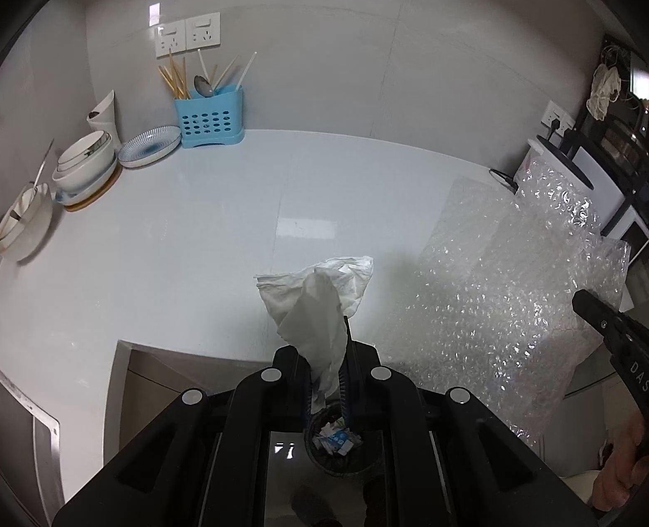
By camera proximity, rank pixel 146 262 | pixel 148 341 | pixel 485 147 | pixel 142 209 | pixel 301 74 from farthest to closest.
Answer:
1. pixel 485 147
2. pixel 301 74
3. pixel 142 209
4. pixel 146 262
5. pixel 148 341

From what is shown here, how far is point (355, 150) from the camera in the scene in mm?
556

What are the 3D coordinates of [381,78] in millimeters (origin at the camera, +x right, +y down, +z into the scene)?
(133, -430, 469)

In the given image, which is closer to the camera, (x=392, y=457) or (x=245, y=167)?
(x=392, y=457)

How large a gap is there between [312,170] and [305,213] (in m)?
0.13

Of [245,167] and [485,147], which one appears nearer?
[245,167]

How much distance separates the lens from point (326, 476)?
2.545 feet

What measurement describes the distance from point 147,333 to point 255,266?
0.17 metres

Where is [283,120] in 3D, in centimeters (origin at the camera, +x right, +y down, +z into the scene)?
(-10.3, -35.8, 56.2)

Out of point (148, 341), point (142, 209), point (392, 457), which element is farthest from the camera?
point (142, 209)

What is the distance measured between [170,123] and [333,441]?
1.22m

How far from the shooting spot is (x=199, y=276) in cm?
31.7

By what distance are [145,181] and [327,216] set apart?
40.0 centimetres

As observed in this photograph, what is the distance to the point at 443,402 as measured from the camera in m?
0.06

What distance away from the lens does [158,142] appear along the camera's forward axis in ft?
1.66

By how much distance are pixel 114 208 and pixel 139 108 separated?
33.1 cm

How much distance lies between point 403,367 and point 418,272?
0.495 ft

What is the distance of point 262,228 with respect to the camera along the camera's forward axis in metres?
0.38

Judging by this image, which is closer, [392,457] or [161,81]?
[392,457]

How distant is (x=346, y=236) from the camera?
0.39 m

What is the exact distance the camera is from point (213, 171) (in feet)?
1.50

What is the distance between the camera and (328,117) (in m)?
0.56

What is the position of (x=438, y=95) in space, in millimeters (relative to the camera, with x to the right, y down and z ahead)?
(284, -420, 488)
